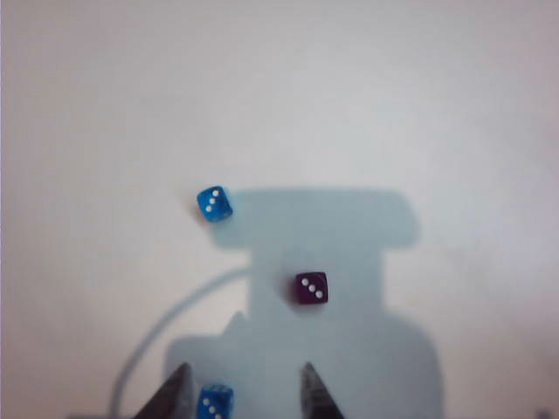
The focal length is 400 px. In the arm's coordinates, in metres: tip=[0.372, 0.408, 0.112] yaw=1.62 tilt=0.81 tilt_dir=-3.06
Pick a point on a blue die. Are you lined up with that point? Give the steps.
Blue die: at (214, 402)
Spot straight below the gripper: (268, 343)
Offset right in the image ≈ -0.018 m
Offset up in the image ≈ -0.019 m
Image right, in the arm's axes = (cos(yaw), sin(yaw)) = (cos(1.62), sin(1.62)) = (-0.049, 0.999)
Image up, in the arm's axes = (-sin(yaw), cos(yaw)) = (-0.999, -0.049)
Move = offset right × image right + offset up × image up = -0.018 × (-0.049, 0.999) + (-0.019) × (-0.999, -0.049) = (0.020, -0.017) m
New position = tip + move = (0.372, 0.408) + (0.020, -0.017) = (0.392, 0.391) m
Distance to move = √(0.020² + (-0.017)²) = 0.026 m
Lined up (within 0.02 m)? 0.026 ≥ 0.02, so no
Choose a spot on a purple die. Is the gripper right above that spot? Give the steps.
Purple die: at (312, 289)
Spot straight below the gripper: (268, 343)
Offset right in the image ≈ 0.017 m
Offset up in the image ≈ 0.021 m
Image right, in the arm's axes = (cos(yaw), sin(yaw)) = (cos(1.62), sin(1.62)) = (-0.049, 0.999)
Image up, in the arm's axes = (-sin(yaw), cos(yaw)) = (-0.999, -0.049)
Move = offset right × image right + offset up × image up = 0.017 × (-0.049, 0.999) + 0.021 × (-0.999, -0.049) = (-0.022, 0.016) m
New position = tip + move = (0.372, 0.408) + (-0.022, 0.016) = (0.350, 0.424) m
Distance to move = √((-0.022)² + 0.016²) = 0.027 m
Lined up (within 0.02 m)? 0.027 ≥ 0.02, so no
